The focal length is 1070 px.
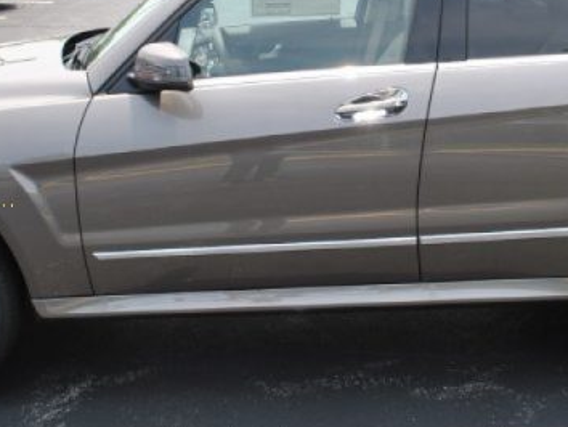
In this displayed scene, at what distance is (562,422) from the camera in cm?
396

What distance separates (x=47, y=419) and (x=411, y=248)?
58.3 inches

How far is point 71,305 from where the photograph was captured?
404 centimetres

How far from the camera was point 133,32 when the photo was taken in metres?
4.00

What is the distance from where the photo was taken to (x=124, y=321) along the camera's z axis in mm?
5001

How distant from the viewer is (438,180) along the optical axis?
12.8 feet

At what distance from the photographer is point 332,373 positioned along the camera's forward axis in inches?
173

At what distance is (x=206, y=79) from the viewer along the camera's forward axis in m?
3.94

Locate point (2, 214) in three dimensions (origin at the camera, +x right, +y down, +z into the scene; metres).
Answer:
(-1.01, 0.00, 3.90)

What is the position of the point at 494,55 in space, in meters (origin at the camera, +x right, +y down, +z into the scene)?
(0.79, -0.59, 3.95)

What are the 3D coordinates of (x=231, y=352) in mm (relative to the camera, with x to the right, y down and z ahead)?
(-219, 584, 4617)

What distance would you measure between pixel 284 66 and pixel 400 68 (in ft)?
1.41

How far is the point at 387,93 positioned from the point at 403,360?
4.02 feet

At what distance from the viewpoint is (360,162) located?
12.7 ft

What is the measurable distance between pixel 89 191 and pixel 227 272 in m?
0.58

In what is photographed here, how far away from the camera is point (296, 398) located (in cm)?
417

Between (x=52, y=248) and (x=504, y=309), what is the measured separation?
2215 millimetres

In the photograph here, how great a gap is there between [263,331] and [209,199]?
3.65 ft
